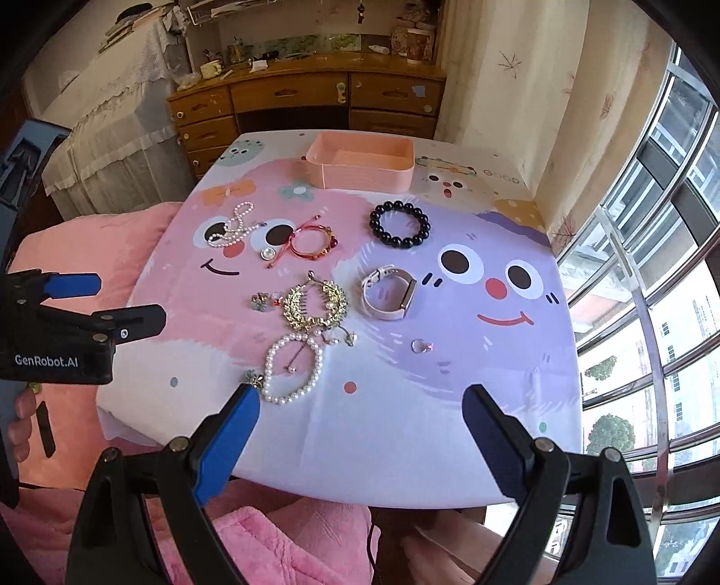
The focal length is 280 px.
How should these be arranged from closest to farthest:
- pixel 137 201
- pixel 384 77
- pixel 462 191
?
1. pixel 462 191
2. pixel 384 77
3. pixel 137 201

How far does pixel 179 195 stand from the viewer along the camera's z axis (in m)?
1.18

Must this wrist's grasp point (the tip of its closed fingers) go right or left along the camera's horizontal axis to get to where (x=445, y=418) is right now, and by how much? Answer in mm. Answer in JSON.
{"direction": "right", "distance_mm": 86}

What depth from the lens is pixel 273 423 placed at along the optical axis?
25.5 centimetres

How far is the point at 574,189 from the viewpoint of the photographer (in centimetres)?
28.9

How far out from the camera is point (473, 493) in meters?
0.22

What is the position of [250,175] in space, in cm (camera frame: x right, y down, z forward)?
(-20.8, -25.5, 44.5)

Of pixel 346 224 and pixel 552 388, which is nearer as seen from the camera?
pixel 552 388

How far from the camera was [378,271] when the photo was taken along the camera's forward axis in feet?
1.05

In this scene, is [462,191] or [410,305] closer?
[410,305]

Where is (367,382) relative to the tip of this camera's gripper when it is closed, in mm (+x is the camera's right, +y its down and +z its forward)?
(6, 38, 149)

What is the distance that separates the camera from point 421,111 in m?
0.82

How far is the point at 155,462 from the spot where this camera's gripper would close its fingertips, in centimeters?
9.8

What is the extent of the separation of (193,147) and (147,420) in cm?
131.6

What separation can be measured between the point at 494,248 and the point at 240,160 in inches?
20.15

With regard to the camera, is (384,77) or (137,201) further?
(137,201)

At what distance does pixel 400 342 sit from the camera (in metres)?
0.30

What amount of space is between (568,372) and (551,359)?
0.03 m

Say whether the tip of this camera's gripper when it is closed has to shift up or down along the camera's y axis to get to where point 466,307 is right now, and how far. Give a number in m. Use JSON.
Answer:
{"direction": "up", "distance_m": 0.040}

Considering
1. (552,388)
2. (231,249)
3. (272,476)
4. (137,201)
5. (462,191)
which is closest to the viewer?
(272,476)

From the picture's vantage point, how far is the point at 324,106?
843 mm

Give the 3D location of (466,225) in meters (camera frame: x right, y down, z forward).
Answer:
(0.163, -0.131, 0.388)

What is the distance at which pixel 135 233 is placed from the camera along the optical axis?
0.55 meters

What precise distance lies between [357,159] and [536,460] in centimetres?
51.8

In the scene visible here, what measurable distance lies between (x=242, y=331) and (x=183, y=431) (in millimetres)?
141

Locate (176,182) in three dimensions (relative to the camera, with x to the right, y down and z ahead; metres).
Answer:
(-0.981, -0.678, 1.102)

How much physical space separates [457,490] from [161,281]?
1.543 ft
